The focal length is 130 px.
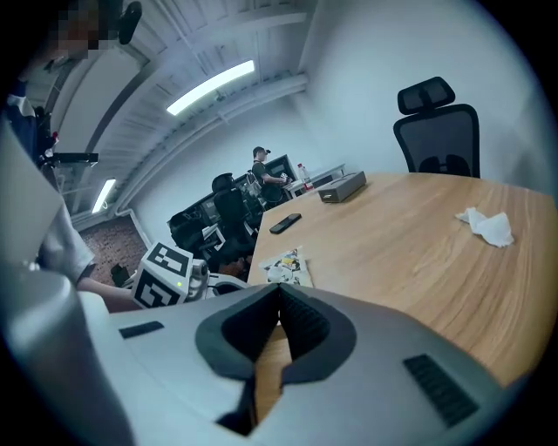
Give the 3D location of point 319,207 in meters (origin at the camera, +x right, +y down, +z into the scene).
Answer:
(0.192, -0.060, 0.599)

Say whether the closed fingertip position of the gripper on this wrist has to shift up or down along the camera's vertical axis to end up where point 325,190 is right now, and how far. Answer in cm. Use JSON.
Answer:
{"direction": "up", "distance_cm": 19.3}

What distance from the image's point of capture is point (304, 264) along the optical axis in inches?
10.39

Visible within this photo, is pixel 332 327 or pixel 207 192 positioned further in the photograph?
pixel 207 192

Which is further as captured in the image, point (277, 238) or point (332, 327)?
point (277, 238)

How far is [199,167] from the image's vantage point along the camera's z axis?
2.66 metres

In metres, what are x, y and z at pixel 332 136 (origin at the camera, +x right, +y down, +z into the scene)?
(0.944, -1.475, 1.982)

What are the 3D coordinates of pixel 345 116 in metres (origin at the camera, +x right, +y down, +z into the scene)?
(0.953, -1.484, 1.463)

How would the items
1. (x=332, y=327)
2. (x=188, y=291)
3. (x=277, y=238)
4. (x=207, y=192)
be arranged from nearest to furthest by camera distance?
(x=332, y=327) → (x=188, y=291) → (x=277, y=238) → (x=207, y=192)

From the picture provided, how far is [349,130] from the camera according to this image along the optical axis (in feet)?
5.11

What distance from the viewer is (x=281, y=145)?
265.7cm

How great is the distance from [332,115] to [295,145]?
1088 millimetres

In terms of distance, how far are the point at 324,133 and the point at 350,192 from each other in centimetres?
223.3

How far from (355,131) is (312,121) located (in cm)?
116.6

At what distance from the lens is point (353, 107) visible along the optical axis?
124.8cm

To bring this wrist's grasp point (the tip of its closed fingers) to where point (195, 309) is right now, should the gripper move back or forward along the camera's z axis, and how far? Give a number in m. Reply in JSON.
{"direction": "back", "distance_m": 0.053}

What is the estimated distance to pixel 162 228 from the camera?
2.98 meters

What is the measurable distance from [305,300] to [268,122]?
129.53 inches

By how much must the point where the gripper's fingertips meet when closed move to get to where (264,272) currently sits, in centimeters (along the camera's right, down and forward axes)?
(-2.5, 6.7, 18.7)

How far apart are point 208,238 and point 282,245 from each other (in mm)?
1981

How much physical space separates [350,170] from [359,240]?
86.10 inches

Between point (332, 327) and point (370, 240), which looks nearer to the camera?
point (332, 327)

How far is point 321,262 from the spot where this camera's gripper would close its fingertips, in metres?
0.20

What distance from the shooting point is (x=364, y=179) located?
23.60 inches

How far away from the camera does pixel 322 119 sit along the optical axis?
197.9 cm

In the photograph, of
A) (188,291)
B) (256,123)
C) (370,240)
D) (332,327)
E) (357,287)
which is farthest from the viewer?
(256,123)

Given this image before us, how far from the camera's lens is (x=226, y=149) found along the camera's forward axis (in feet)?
8.55
